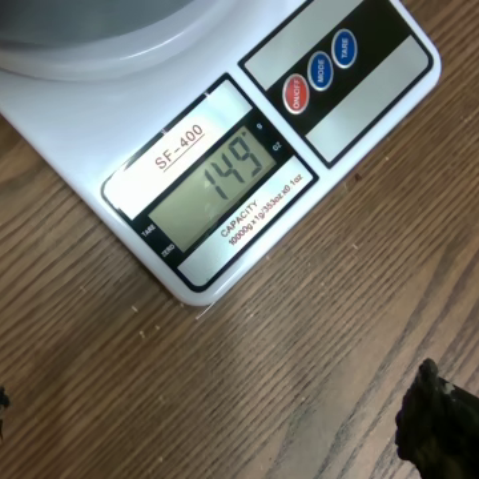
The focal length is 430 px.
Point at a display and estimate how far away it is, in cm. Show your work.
Pixel: (233, 170)
Edge pixels: (166, 233), (260, 143)
Span in pixels = sqrt((260 - 166)^2 + (233 - 143)^2) = 130 px
Actual span: about 5.1 cm
Depth = focal length * actual span / span in pixels = 430 * 5.1 / 130 = 16.9 cm
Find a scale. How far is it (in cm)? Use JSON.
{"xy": [200, 131], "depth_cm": 16.6}
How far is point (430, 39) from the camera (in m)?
0.199
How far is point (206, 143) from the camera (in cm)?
16.6
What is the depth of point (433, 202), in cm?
19.3
